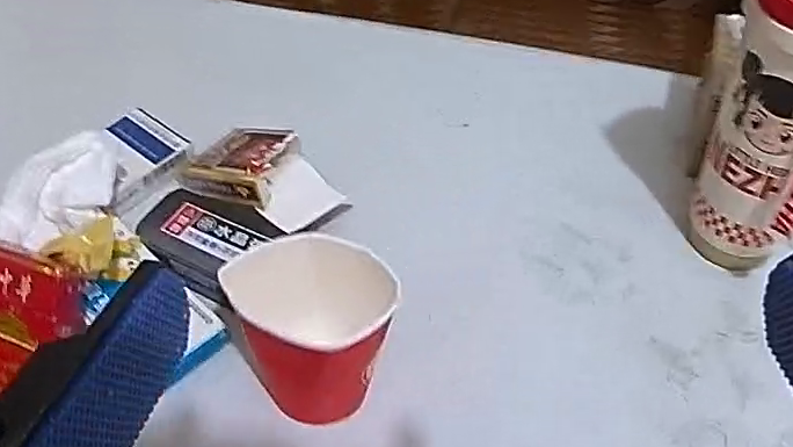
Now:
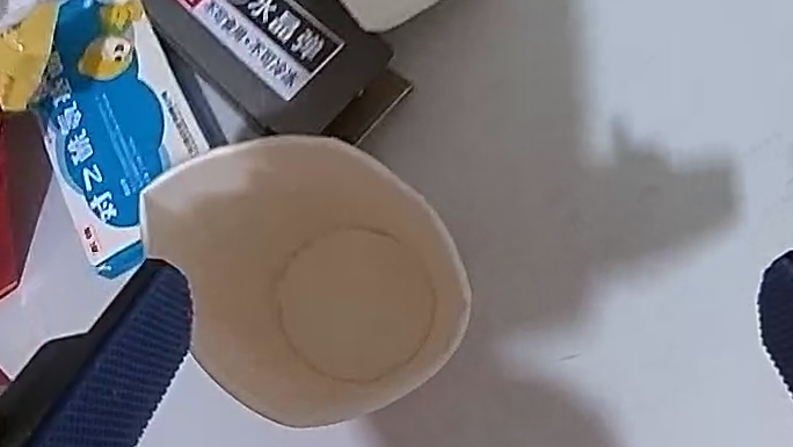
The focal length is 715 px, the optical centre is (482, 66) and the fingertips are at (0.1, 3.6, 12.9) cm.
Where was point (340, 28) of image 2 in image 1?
[272, 235]
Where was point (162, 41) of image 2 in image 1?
[159, 256]
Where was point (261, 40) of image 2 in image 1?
[227, 246]
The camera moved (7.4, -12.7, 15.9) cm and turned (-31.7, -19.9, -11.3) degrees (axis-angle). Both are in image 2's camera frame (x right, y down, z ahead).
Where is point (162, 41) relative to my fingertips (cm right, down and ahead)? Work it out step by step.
In image 1: (159, 256)
Lens distortion: too large to triangulate
Depth ≈ 25.2 cm
Right of the camera ≈ -12.1 cm
Down from the camera ≈ -1.0 cm
From the fingertips = (right, down, depth) − fingertips = (-12.1, -1.0, 25.2) − (0.1, 3.6, 12.9) = (-12.2, -4.6, 12.3) cm
Between the fingers? no
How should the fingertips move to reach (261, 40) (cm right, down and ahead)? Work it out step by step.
In image 1: (227, 246)
Lens distortion: too large to triangulate
Depth ≈ 23.7 cm
Right of the camera ≈ -7.6 cm
Down from the camera ≈ -0.9 cm
From the fingertips = (right, down, depth) − fingertips = (-7.6, -0.9, 23.7) − (0.1, 3.6, 12.9) = (-7.7, -4.5, 10.8) cm
Between the fingers? no
